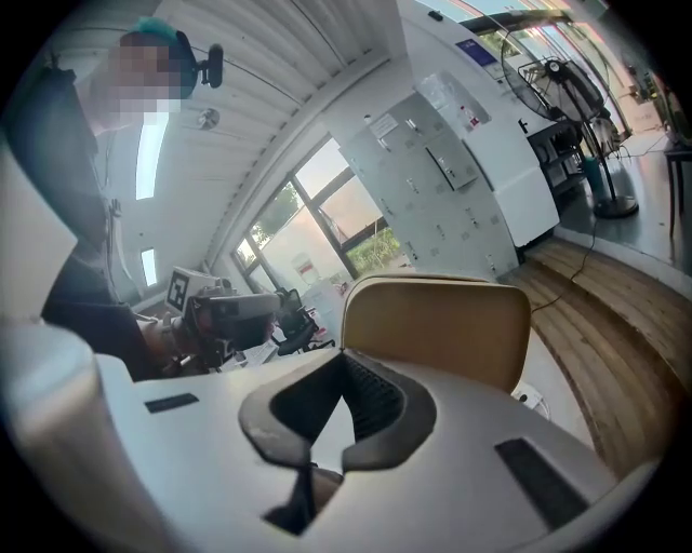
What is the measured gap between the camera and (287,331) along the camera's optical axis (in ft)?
7.61

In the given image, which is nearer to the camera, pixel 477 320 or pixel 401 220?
pixel 477 320

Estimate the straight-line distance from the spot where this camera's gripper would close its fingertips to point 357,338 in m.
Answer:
0.02

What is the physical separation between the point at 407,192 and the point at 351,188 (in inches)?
43.61

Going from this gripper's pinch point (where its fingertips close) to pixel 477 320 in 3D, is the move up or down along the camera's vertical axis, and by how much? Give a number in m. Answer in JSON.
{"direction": "up", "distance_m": 0.023}

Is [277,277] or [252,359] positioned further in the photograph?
[277,277]

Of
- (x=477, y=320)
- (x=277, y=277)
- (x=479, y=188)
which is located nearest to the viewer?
(x=477, y=320)

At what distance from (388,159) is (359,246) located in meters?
1.33

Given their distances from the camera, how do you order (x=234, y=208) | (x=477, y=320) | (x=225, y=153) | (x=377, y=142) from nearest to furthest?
(x=477, y=320), (x=377, y=142), (x=225, y=153), (x=234, y=208)

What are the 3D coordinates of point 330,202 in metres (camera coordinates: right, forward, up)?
(-0.215, 2.352, 1.029)

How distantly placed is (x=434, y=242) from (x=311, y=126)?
2.06 metres

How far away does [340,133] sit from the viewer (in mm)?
1607

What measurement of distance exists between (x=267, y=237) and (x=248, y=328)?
10.876 ft

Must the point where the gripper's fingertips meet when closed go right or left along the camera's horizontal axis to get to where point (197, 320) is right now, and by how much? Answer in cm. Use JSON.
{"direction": "left", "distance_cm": 20.7}

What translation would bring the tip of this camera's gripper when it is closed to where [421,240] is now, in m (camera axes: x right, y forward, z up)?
(0.671, 1.225, 0.317)

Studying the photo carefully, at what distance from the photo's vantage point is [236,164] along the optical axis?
6.053ft

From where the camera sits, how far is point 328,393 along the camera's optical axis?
0.281 feet

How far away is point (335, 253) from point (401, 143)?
1762mm

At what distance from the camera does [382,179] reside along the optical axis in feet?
4.22

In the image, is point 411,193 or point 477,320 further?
point 411,193

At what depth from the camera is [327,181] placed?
2.25m

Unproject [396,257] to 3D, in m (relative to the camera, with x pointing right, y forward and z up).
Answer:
(0.718, 2.208, 0.182)

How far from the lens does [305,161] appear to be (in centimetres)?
223.4

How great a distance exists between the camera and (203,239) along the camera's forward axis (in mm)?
2908

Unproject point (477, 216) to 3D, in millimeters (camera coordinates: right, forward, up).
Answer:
(1079, 1078, 440)

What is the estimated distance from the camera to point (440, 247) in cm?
128.4

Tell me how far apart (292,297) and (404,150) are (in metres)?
2.21
